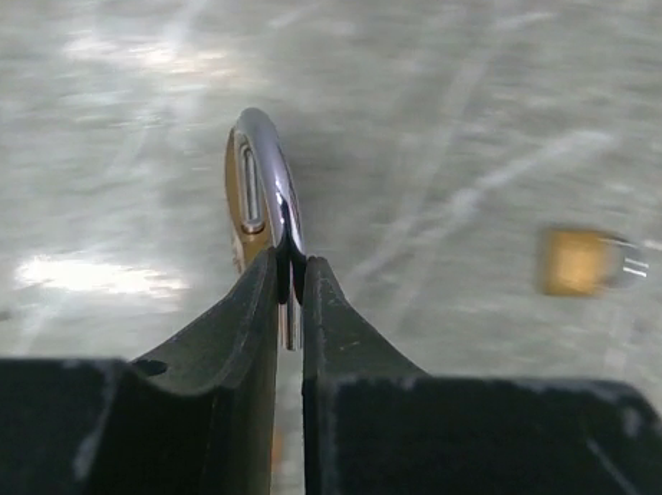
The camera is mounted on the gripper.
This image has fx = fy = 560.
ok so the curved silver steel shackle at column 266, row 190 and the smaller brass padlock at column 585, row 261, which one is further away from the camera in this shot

the smaller brass padlock

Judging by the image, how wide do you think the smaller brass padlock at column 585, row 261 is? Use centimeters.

~3.7 cm

